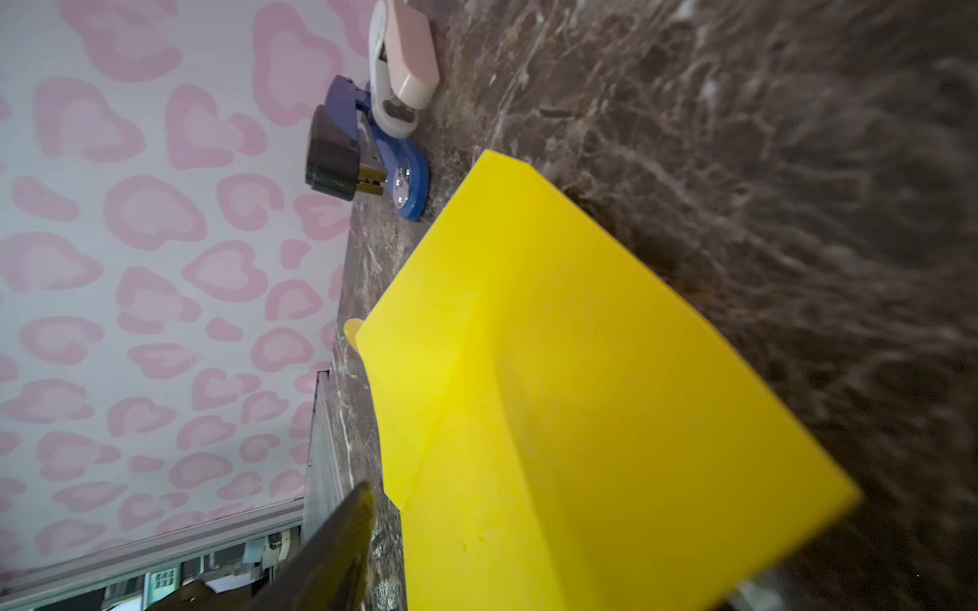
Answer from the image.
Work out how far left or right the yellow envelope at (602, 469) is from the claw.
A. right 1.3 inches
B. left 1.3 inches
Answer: A. right 1.3 inches
